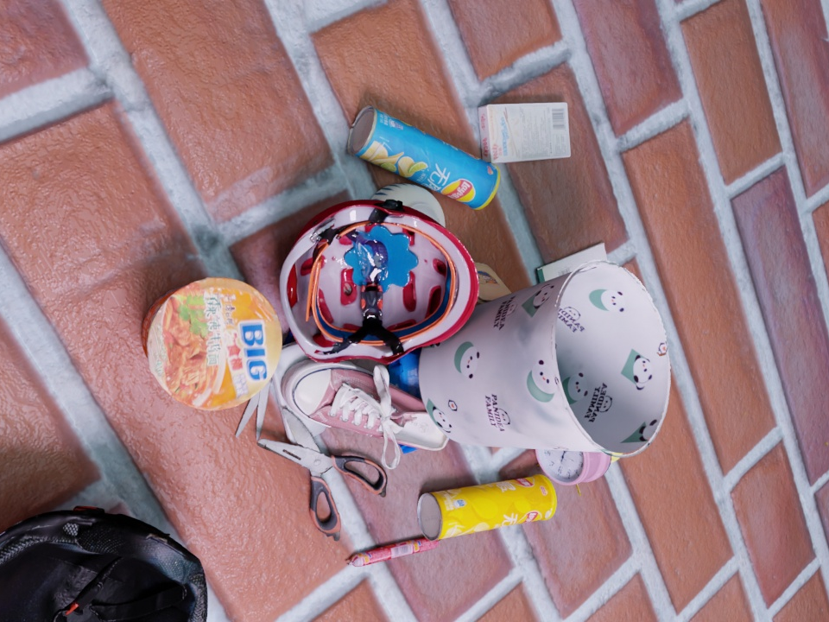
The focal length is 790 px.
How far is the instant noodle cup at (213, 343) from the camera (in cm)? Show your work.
Edges: (144, 344), (282, 343)
Actual size parallel to the image plane ≈ 16.2 cm
Size in pixels = sqrt((282 - 144)^2 + (344 - 343)^2) = 138 px
Distance from the camera = focal length * actual size / size in pixels = 790 * 16.2 / 138 = 92.7 cm
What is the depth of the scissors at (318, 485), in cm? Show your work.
Edges: (263, 438), (335, 540)
Actual size parallel to the image plane ≈ 16.9 cm
Size in pixels = sqrt((335 - 263)^2 + (540 - 438)^2) = 125 px
Distance from the camera = focal length * actual size / size in pixels = 790 * 16.9 / 125 = 106.8 cm
